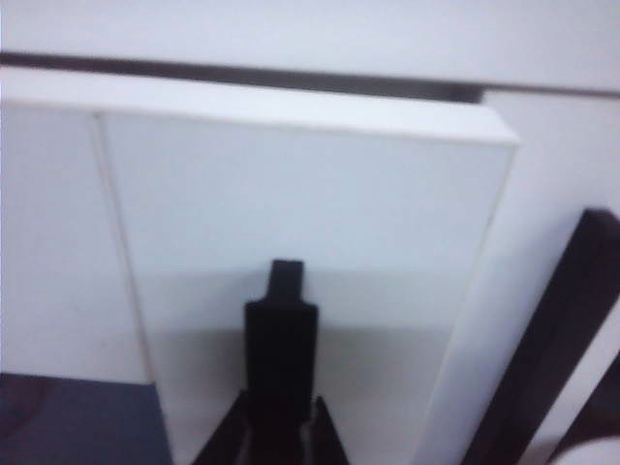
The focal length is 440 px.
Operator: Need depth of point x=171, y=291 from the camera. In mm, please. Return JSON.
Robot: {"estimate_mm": 85}
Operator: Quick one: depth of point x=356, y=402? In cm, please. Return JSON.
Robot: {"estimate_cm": 10.7}
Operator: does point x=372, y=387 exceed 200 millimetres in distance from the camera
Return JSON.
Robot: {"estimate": false}
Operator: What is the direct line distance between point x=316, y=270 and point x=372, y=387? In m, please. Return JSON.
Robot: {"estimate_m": 0.039}
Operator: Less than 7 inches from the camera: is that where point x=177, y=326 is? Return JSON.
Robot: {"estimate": true}
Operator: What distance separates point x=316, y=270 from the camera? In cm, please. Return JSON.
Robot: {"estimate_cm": 8.2}
